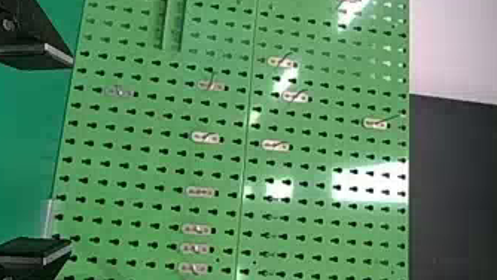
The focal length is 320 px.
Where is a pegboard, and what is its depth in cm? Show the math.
Pixel: (232, 155)
Opposite edges: (61, 150), (406, 150)
Span in pixels = 406 - 61 = 345 px
True span ≈ 98.9 cm
Distance from the camera = focal length × true span / span in pixels = 320 × 98.9 / 345 = 91.7 cm
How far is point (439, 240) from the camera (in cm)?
100.5
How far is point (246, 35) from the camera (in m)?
0.95
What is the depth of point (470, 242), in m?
1.02
